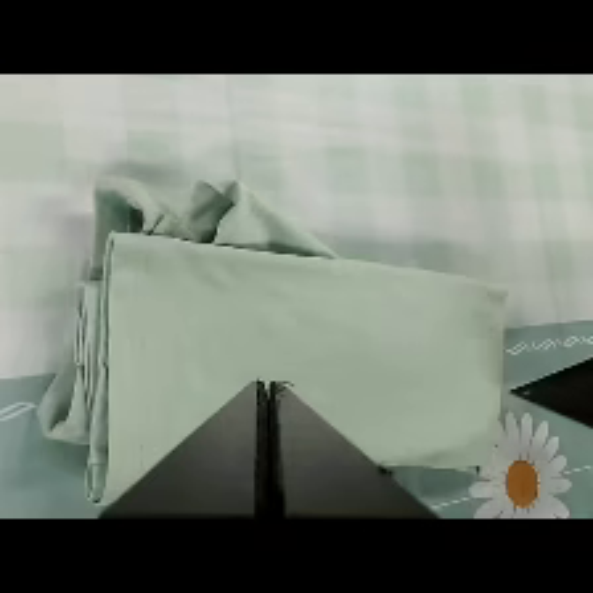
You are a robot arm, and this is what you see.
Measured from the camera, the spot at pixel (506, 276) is fifty-seven centimetres away.
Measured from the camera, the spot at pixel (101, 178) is forty-one centimetres away.
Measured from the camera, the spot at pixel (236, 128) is forty-six centimetres away.
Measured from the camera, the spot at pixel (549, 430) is fifty-seven centimetres away.
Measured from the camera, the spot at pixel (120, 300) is forty centimetres away.
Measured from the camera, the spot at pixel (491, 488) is fifty-two centimetres away.
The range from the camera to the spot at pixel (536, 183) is sixty-one centimetres.
